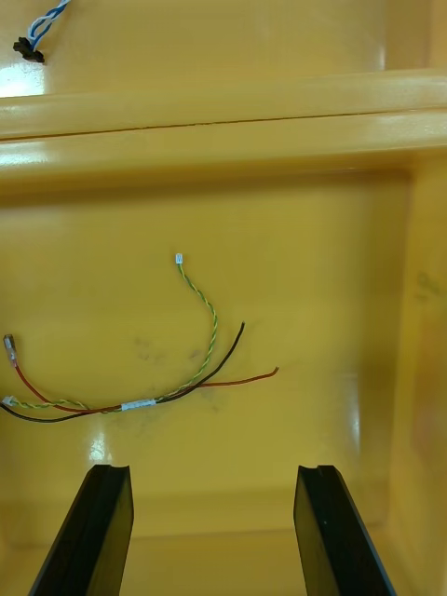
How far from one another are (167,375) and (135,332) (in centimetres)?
3.7

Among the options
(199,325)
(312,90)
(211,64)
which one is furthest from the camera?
(199,325)

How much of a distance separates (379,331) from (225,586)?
20.9 cm

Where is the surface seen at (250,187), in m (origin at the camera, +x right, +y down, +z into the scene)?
(0.020, -0.065, 0.219)

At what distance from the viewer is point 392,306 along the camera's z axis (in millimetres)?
240

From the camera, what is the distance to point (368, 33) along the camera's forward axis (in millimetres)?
198

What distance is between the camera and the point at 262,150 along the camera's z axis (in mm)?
152

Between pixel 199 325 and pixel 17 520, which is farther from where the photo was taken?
pixel 17 520

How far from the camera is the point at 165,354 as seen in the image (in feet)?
0.809

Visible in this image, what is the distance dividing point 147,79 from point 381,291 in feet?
0.622

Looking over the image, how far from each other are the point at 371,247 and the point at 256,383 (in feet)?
0.383

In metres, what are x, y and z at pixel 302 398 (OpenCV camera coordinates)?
(0.061, 0.071, 0.258)

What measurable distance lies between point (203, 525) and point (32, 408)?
16.0cm

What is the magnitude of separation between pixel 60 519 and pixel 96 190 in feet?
0.823

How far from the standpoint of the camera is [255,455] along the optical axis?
0.886 feet

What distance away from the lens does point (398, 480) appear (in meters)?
0.264

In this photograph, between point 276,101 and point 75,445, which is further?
point 75,445

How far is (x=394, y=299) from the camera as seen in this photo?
239mm

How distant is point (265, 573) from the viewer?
0.865 ft

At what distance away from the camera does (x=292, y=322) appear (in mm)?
242

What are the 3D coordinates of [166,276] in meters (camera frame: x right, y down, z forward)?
(-0.031, -0.014, 0.232)

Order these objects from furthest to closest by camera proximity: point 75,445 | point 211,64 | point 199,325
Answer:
point 75,445 > point 199,325 > point 211,64
